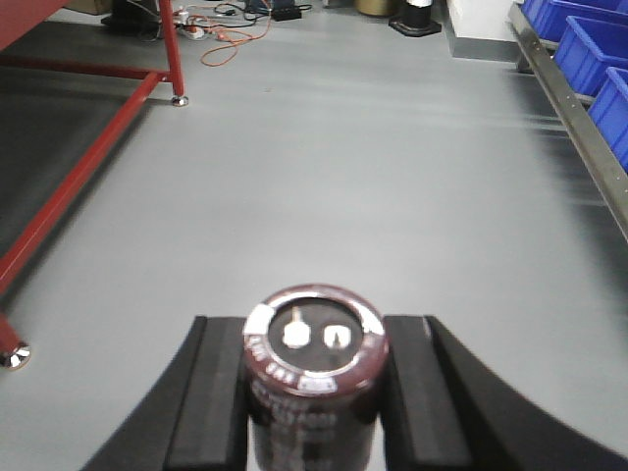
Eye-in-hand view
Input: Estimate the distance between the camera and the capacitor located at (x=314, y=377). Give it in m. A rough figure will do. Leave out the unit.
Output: 0.1
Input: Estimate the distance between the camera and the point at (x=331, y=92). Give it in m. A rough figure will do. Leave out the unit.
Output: 2.4
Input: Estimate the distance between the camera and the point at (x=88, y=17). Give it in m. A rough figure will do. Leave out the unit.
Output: 2.9
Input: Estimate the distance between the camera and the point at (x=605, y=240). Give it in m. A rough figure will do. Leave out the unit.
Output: 1.7
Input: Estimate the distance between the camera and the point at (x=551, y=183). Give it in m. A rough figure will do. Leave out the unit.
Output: 1.9
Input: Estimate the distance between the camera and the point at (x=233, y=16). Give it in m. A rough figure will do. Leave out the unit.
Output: 3.0
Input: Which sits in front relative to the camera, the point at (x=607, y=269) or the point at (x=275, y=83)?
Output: point at (x=607, y=269)
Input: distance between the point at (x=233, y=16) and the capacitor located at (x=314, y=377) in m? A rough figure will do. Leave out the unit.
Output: 3.2
